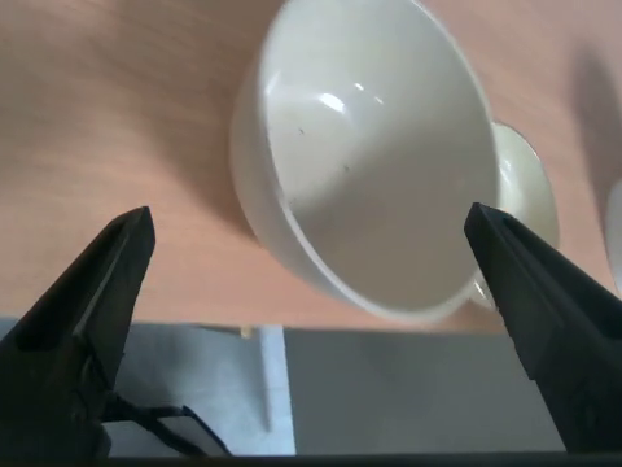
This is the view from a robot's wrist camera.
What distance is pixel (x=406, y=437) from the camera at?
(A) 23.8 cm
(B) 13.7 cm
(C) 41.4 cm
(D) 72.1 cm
D
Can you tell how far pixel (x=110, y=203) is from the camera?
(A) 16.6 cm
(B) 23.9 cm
A
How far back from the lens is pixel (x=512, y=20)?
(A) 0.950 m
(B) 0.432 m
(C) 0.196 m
B
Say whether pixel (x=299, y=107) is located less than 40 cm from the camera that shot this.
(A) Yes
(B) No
A
